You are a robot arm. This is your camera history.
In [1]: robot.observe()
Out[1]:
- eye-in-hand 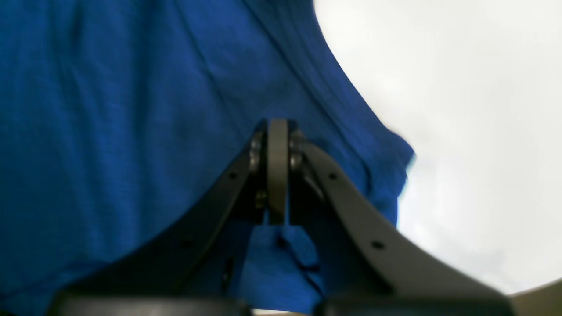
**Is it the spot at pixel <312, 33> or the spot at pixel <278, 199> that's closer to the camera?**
It's the spot at pixel <278, 199>.

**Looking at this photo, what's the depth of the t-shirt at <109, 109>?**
I'd estimate 18.2cm.

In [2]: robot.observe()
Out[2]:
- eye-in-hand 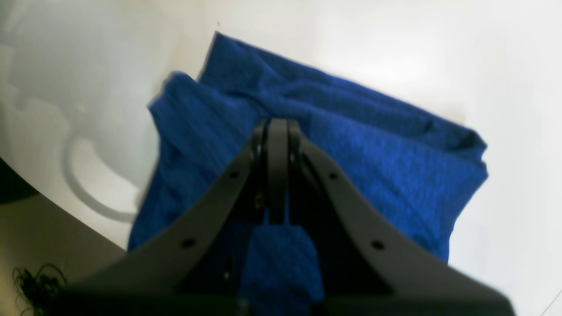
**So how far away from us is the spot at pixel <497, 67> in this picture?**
It's roughly 14.5cm from the lens.

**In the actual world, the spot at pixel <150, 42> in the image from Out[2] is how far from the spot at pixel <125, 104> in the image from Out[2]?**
Roughly 5.8cm.

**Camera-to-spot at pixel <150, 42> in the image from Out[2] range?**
It's 19.0cm away.

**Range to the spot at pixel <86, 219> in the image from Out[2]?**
Roughly 25.0cm from the viewpoint.

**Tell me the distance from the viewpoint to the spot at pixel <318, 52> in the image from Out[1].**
I'd estimate 15.0cm.

